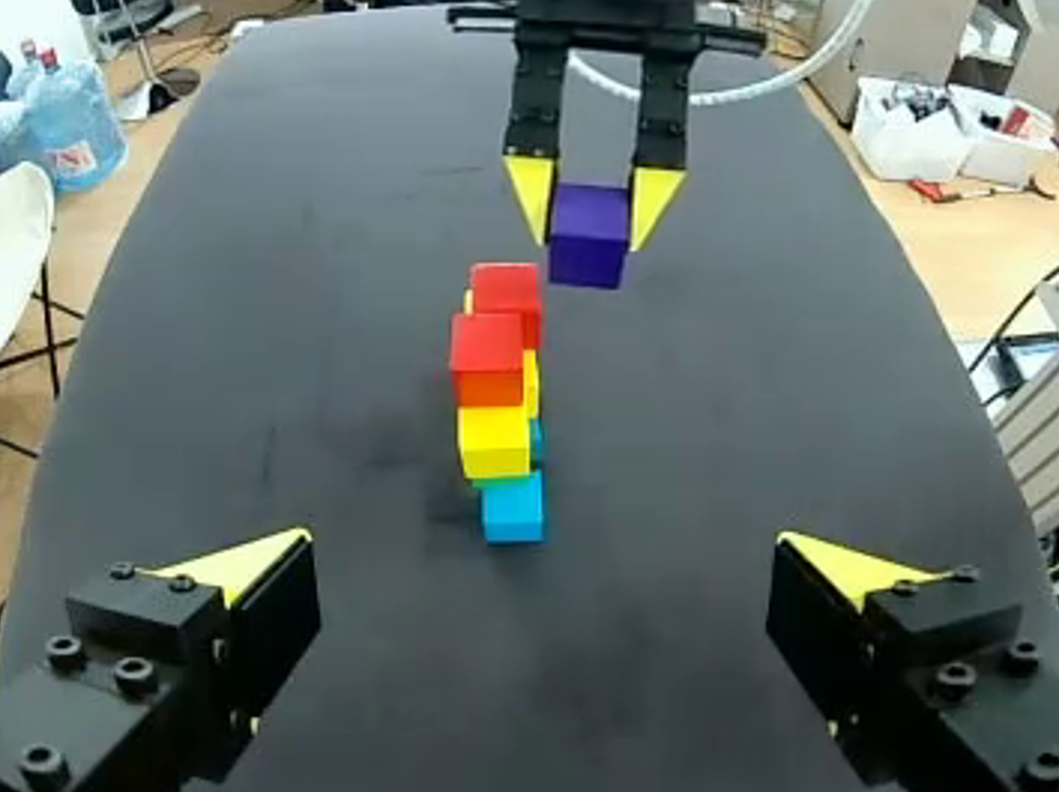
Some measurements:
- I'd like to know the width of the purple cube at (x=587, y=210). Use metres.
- From the image, the width of the purple cube at (x=587, y=210) is estimated at 0.029m.
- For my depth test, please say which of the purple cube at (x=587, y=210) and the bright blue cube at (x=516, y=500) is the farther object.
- Between the purple cube at (x=587, y=210) and the bright blue cube at (x=516, y=500), the more distant from the lens is the bright blue cube.
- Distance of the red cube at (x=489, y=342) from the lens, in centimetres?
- In this image, the depth of the red cube at (x=489, y=342) is roughly 27.0cm.
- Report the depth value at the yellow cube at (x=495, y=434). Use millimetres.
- The yellow cube at (x=495, y=434) sits 274mm from the camera.
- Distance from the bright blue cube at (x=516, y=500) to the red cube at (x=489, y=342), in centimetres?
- The distance from the red cube at (x=489, y=342) to the bright blue cube at (x=516, y=500) is 9.4cm.
